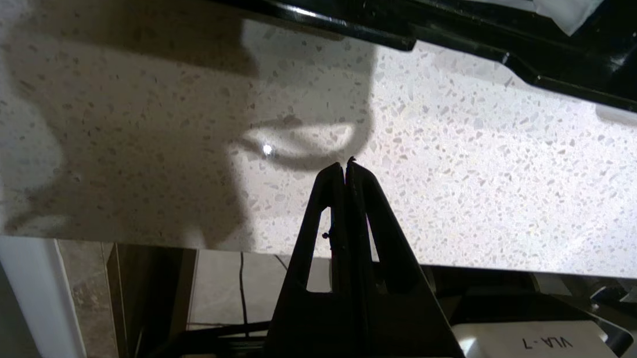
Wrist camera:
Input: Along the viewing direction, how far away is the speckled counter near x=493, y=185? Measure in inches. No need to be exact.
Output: ~9 in
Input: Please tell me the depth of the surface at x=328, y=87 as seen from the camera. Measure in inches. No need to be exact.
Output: ~7 in
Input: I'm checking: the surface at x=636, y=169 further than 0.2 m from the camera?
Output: Yes
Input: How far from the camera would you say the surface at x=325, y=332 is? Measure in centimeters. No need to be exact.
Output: ~8 cm
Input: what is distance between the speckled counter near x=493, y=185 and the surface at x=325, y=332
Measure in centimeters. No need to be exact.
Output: ~19 cm
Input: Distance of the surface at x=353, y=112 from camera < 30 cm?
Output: Yes
